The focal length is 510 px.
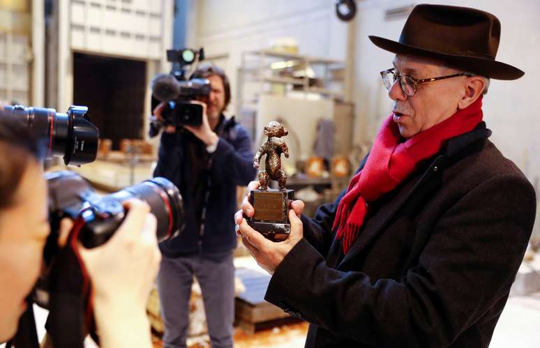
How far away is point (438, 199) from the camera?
1.18 m

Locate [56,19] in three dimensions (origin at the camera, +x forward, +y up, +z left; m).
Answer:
(7.22, 2.18, 3.00)

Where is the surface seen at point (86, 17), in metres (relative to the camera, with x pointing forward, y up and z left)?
(7.16, 2.18, 2.55)

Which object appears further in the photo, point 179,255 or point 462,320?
point 179,255

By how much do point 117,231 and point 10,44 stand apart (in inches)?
303

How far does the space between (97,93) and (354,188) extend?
45.0 ft

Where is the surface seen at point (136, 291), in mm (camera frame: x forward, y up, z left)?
(704, -162, 183)

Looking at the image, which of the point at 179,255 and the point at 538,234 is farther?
the point at 538,234

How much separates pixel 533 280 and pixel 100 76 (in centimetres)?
1242

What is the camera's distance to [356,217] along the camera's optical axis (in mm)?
1317

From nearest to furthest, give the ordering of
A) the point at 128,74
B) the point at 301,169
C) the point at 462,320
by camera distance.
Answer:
the point at 462,320
the point at 301,169
the point at 128,74

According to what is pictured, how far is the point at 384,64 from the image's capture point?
7238 millimetres

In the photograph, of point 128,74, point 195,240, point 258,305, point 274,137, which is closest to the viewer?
point 274,137

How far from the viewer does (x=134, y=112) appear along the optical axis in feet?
40.7

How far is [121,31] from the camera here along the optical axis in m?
7.39

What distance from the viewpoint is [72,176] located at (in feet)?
2.56

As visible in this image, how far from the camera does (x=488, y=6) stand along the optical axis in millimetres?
5621

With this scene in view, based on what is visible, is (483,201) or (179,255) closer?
(483,201)

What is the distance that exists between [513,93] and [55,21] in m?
6.07

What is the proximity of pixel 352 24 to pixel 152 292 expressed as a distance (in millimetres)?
5644

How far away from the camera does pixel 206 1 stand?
10938 mm

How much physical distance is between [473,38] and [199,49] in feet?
5.17

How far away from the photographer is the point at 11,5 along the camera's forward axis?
7.59 metres
